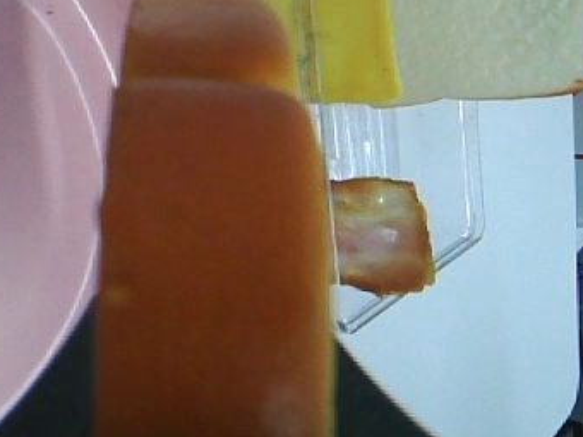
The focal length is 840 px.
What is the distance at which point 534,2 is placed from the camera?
369 mm

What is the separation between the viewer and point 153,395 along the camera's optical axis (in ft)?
0.212

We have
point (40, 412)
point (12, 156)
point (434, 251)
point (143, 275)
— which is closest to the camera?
point (143, 275)

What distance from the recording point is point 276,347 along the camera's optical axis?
0.067m

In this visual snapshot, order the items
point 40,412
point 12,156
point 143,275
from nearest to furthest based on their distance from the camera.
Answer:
point 143,275, point 40,412, point 12,156

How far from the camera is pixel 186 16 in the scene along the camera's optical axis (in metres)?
0.089

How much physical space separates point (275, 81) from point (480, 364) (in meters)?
0.536

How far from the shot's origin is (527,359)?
65.7cm

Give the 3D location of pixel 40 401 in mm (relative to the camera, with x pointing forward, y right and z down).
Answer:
(87, -26, 19)

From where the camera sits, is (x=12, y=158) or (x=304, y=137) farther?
(x=12, y=158)

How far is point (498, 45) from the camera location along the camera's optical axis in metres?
0.382

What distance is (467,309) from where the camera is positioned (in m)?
0.565

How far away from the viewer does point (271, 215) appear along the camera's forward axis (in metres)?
0.069

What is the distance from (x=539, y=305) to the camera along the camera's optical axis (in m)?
0.666

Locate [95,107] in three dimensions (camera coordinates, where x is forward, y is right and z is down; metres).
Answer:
(0.278, -0.066, -0.037)

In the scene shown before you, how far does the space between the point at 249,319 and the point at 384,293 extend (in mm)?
267

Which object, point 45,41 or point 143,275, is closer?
point 143,275

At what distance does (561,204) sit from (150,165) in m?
0.654

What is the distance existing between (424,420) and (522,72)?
0.237 meters

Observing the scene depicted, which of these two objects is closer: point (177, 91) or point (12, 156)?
point (177, 91)

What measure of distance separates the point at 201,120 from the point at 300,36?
247mm

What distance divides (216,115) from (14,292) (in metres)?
0.215

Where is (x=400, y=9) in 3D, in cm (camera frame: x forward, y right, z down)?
(39.8, 5.1, -9.8)
